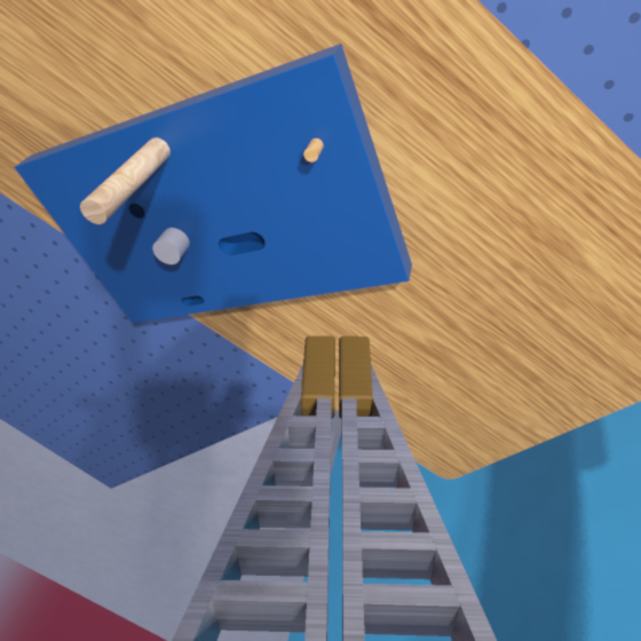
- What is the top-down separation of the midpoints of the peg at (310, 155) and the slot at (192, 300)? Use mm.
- 151 millimeters.
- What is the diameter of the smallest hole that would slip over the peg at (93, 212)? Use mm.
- 13 millimeters.
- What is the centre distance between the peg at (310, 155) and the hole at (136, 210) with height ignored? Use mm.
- 126 millimeters.
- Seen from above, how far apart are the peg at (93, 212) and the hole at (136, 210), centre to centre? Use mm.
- 49 millimeters.
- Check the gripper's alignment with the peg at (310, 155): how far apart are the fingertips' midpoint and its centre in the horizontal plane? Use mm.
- 48 millimeters.
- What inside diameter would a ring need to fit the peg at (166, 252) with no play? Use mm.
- 17 millimeters.
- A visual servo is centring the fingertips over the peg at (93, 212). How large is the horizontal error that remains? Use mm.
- 136 millimeters.
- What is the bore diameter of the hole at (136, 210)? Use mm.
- 11 millimeters.
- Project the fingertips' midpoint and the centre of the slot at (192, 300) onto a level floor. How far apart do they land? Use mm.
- 194 millimeters.
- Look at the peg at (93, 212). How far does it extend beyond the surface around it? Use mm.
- 66 millimeters.
